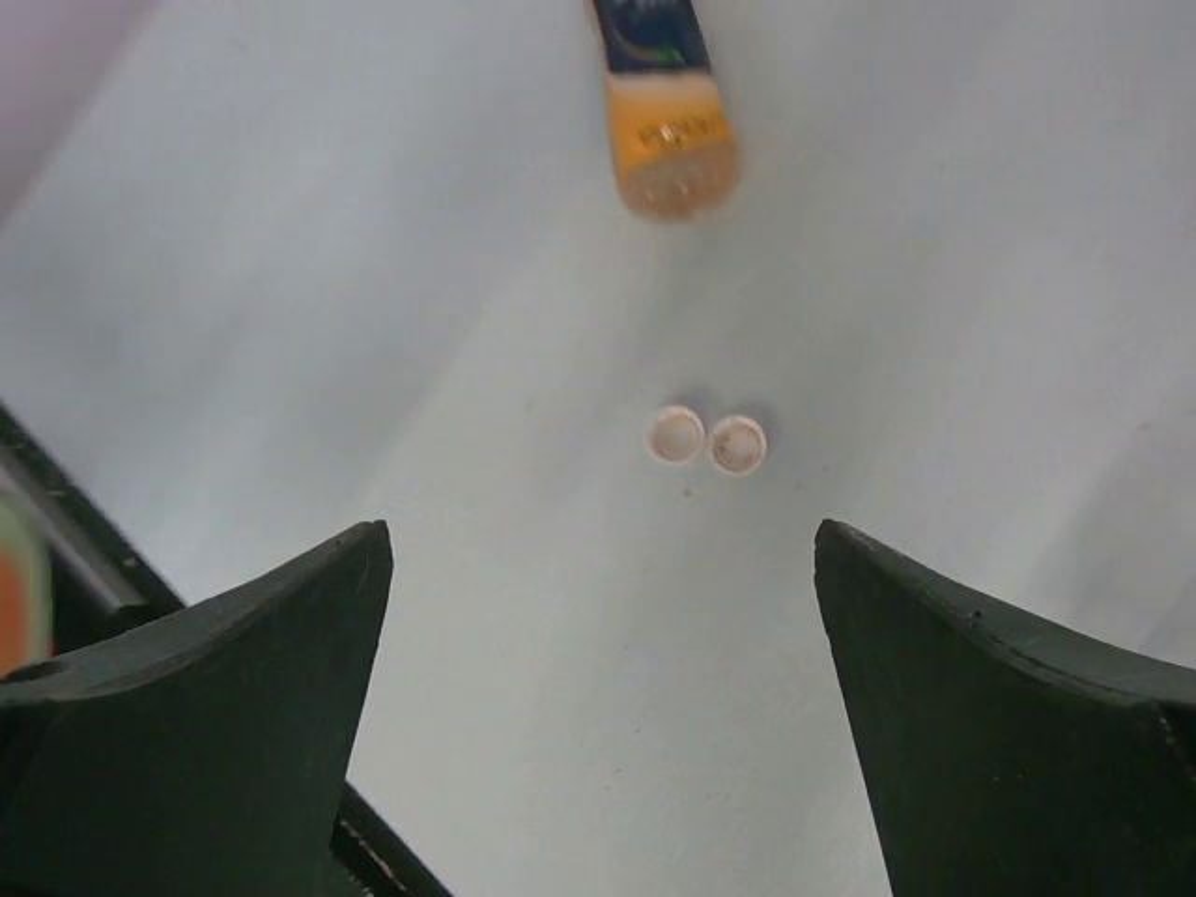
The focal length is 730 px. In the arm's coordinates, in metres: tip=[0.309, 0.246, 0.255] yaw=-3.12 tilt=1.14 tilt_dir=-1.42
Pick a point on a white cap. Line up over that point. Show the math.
White cap: pixel (737, 438)
Where the gripper would land: (738, 590)
Error right in the image ~ 0.003 m
Error up in the image ~ 0.079 m
Image right, in the arm's axes = (cos(yaw), sin(yaw)) = (cos(-3.12), sin(-3.12)) = (-1.000, -0.022)
Image up, in the arm's axes = (-sin(yaw), cos(yaw)) = (0.022, -1.000)
Move = error right * image right + error up * image up = 0.003 * (-1.000, -0.022) + 0.079 * (0.022, -1.000) = (-0.001, -0.079) m
New position = tip + move = (0.309, 0.246) + (-0.001, -0.079) = (0.308, 0.167) m
Distance to move = sqrt((-0.001)**2 + (-0.079)**2) = 0.079 m
Already lined up (within 0.02 m)? 0.079 >= 0.02, so no
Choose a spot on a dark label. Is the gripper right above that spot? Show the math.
Dark label: pixel (654, 36)
Where the gripper would land: (738, 590)
Error right in the image ~ -0.022 m
Error up in the image ~ 0.283 m
Image right, in the arm's axes = (cos(yaw), sin(yaw)) = (cos(-3.12), sin(-3.12)) = (-1.000, -0.022)
Image up, in the arm's axes = (-sin(yaw), cos(yaw)) = (0.022, -1.000)
Move = error right * image right + error up * image up = -0.022 * (-1.000, -0.022) + 0.283 * (0.022, -1.000) = (0.028, -0.283) m
New position = tip + move = (0.309, 0.246) + (0.028, -0.283) = (0.337, -0.037) m
Distance to move = sqrt(0.028**2 + (-0.283)**2) = 0.284 m
Lined up (within 0.02 m)? 0.284 >= 0.02, so no
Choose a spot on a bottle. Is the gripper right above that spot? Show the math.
Bottle: pixel (675, 150)
Where the gripper would land: (738, 590)
Error right in the image ~ -0.013 m
Error up in the image ~ 0.211 m
Image right, in the arm's axes = (cos(yaw), sin(yaw)) = (cos(-3.12), sin(-3.12)) = (-1.000, -0.022)
Image up, in the arm's axes = (-sin(yaw), cos(yaw)) = (0.022, -1.000)
Move = error right * image right + error up * image up = -0.013 * (-1.000, -0.022) + 0.211 * (0.022, -1.000) = (0.018, -0.211) m
New position = tip + move = (0.309, 0.246) + (0.018, -0.211) = (0.327, 0.035) m
Distance to move = sqrt(0.018**2 + (-0.211)**2) = 0.212 m
Lined up (within 0.02 m)? 0.212 >= 0.02, so no
